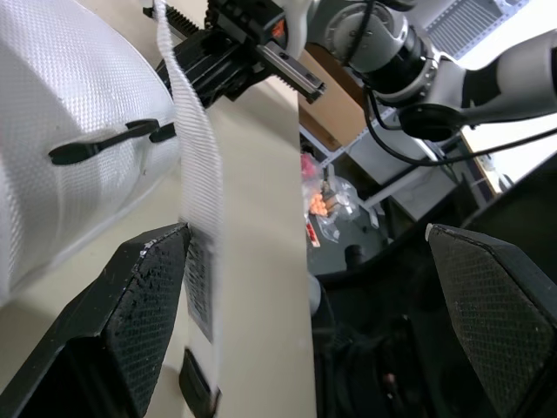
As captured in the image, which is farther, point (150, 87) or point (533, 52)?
point (533, 52)

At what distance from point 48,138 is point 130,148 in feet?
0.104

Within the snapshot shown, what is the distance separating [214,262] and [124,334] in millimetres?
40

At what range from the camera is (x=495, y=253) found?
72 millimetres

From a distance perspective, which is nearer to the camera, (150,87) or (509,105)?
(150,87)

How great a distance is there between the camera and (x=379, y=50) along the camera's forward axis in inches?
11.12

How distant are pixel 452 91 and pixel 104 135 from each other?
1.049 ft

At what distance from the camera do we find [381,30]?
269 millimetres

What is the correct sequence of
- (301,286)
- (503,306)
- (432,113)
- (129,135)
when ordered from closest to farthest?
(503,306)
(129,135)
(301,286)
(432,113)

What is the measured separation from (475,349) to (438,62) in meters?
0.309

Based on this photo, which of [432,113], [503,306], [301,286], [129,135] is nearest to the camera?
[503,306]

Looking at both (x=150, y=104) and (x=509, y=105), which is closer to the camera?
(x=150, y=104)

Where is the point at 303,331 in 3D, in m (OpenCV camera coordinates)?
(0.014, 0.071, 0.199)

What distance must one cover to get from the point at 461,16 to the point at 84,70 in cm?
172.4

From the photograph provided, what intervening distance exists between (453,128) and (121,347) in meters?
0.341

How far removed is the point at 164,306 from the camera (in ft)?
0.259

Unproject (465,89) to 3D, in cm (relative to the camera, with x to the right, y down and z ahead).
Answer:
(17.3, -11.3, 31.5)

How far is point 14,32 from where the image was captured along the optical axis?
7.6cm

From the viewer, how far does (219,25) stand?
0.193 metres

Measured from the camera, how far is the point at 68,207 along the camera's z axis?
0.089 metres

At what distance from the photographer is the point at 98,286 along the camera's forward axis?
0.064 metres

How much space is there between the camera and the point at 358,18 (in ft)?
0.852

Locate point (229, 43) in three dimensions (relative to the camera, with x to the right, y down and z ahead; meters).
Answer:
(-0.029, -0.095, 0.195)
